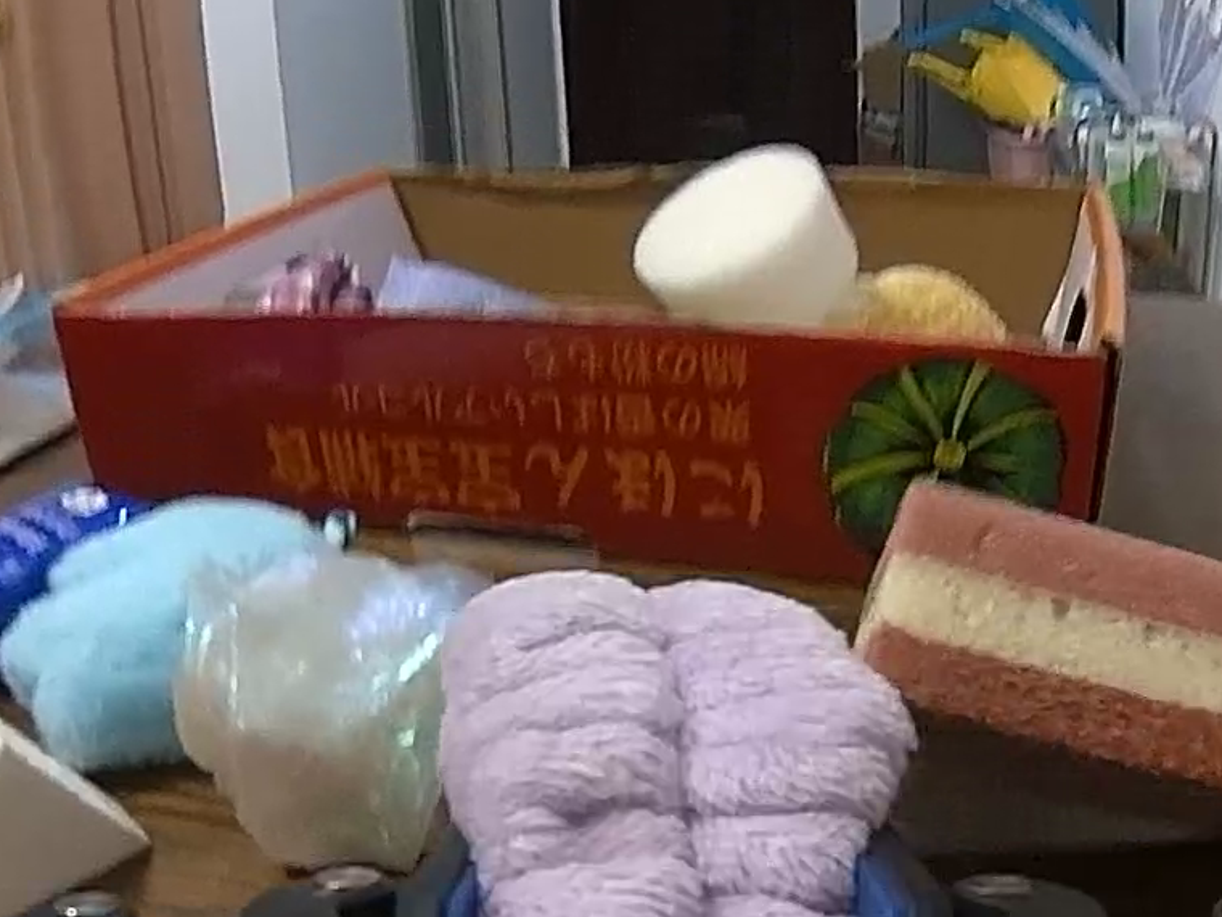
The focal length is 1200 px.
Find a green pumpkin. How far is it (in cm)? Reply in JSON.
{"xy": [952, 422], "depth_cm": 28.1}
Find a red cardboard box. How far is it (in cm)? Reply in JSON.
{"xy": [621, 428], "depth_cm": 31.0}
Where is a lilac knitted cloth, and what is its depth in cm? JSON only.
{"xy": [674, 777], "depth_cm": 12.7}
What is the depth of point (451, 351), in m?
0.31
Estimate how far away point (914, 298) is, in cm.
37.3
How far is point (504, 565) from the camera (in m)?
0.33
